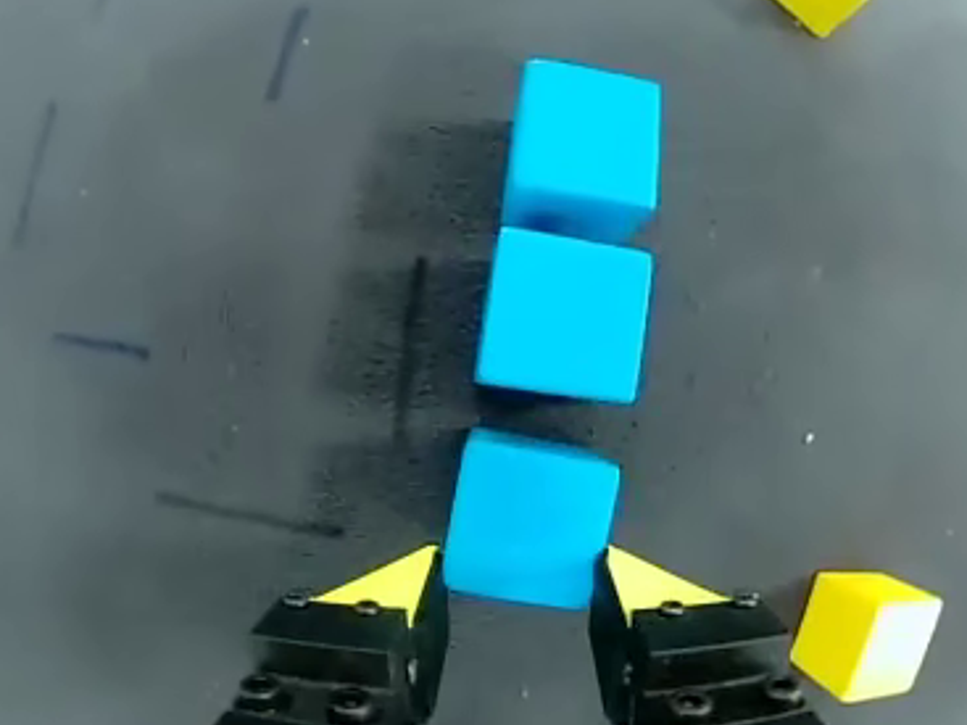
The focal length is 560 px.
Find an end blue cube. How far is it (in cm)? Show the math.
Pixel: (530, 518)
Edge pixels: (451, 508), (609, 538)
Size in the image = √((609 − 451)² + (538 − 508)²) = 161 px
True size ≈ 3.2 cm
Distance from the camera = focal length × true size ÷ size in the image = 560 × 3.2 ÷ 161 = 11.1 cm
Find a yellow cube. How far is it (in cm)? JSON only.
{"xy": [862, 631], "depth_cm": 11.0}
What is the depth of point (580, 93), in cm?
10.6
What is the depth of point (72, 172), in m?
0.119
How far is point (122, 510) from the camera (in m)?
0.116
